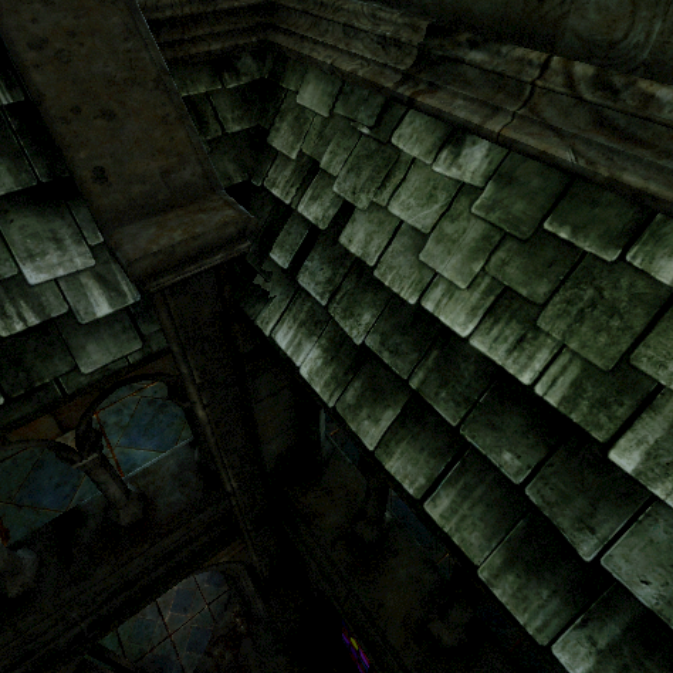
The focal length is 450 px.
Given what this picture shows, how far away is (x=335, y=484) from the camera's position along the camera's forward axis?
4882 millimetres

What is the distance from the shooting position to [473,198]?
223 cm

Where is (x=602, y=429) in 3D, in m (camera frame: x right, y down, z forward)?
(1.05, 0.36, 1.85)

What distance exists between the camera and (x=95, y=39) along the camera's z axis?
2255mm

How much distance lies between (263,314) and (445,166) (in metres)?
1.50

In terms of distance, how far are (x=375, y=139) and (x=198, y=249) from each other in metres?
1.25

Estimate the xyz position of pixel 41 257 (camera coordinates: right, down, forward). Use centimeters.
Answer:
(-180, -49, 271)

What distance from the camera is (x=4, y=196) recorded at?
2608 mm

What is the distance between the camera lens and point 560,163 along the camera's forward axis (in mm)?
2002

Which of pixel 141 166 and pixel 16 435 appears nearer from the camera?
pixel 141 166

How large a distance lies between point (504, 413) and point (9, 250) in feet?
9.44

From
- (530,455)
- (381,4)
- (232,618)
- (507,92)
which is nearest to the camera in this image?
(530,455)

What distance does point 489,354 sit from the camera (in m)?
2.15

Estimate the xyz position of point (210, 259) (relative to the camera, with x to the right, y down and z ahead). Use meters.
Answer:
(-0.68, -0.43, 2.41)

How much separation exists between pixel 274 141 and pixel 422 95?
1204mm

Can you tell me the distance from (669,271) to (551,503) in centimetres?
103

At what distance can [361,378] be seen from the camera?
2563mm

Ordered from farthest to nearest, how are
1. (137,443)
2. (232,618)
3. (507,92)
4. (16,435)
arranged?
(232,618), (137,443), (16,435), (507,92)

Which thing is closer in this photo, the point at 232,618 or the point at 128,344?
the point at 128,344

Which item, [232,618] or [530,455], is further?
[232,618]

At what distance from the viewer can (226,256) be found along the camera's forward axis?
8.07 ft

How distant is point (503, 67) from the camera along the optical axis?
2.20m

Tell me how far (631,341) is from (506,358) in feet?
1.59
